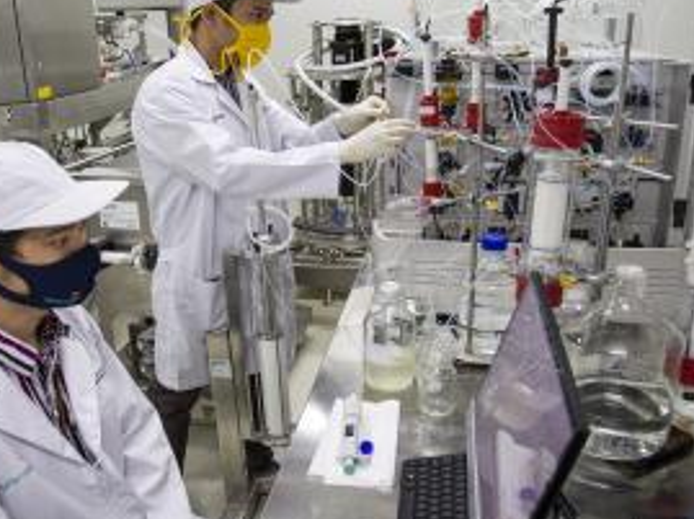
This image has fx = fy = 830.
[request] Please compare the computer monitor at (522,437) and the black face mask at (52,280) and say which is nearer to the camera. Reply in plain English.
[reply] From the camera's viewpoint, the closer of the computer monitor at (522,437) and the black face mask at (52,280) is the computer monitor.
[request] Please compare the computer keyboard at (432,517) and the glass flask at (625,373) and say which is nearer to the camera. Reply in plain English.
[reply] From the camera's viewpoint, the closer of the computer keyboard at (432,517) and the glass flask at (625,373) is the computer keyboard.
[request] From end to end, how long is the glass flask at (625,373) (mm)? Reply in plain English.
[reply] Physically, the glass flask at (625,373) is about 264 mm in length.
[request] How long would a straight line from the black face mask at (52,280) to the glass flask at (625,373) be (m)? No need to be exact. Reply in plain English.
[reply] The segment joining the black face mask at (52,280) and the glass flask at (625,373) has a length of 0.78 m.
